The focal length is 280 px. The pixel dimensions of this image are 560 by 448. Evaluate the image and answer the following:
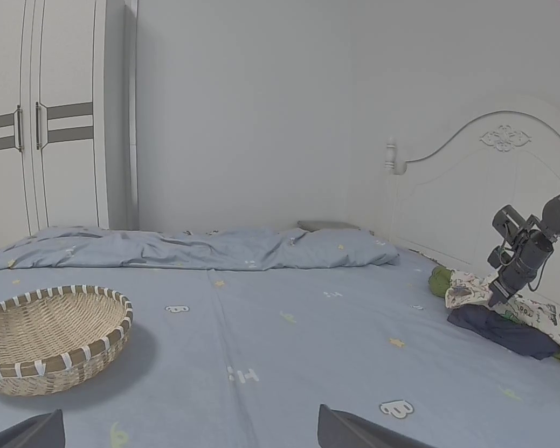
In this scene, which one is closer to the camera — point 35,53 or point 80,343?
point 80,343

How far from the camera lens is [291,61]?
1.921 m

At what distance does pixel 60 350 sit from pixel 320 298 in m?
0.595

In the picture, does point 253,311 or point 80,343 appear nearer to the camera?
point 80,343

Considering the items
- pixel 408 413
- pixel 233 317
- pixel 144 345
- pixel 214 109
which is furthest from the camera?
pixel 214 109

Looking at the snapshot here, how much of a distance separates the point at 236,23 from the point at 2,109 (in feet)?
5.077

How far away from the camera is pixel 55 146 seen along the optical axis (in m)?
1.066

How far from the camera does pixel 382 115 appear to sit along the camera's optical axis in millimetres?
1759

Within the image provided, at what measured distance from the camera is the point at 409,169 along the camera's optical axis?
151.1 centimetres

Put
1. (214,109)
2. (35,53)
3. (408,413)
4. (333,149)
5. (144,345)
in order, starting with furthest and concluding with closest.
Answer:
1. (333,149)
2. (214,109)
3. (35,53)
4. (144,345)
5. (408,413)

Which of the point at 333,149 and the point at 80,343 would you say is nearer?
the point at 80,343

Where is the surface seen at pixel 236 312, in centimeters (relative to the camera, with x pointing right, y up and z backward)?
(-8.7, -18.9, -57.7)

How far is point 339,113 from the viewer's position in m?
2.100

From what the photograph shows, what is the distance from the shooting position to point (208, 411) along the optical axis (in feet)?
0.956

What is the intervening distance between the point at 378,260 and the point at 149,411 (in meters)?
0.994

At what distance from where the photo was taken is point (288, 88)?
1.942 meters

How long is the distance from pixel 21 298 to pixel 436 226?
1556mm

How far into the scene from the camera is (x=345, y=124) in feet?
6.983

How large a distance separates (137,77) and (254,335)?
180.6cm

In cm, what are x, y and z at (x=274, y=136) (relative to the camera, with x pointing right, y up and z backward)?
(-2.4, 60.3, -196.0)

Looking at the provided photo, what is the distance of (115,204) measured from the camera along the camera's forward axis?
1.346 meters

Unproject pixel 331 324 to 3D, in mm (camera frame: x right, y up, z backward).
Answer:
(116, -206, -582)

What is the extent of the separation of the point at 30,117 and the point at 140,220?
947 millimetres
